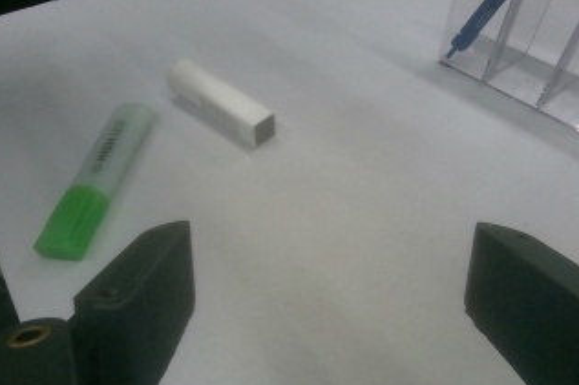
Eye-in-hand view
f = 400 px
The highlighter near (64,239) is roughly 0.024 meters across.
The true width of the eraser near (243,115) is 0.023 meters.
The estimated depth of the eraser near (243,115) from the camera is 0.247 meters.
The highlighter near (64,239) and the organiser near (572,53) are 0.302 meters apart.
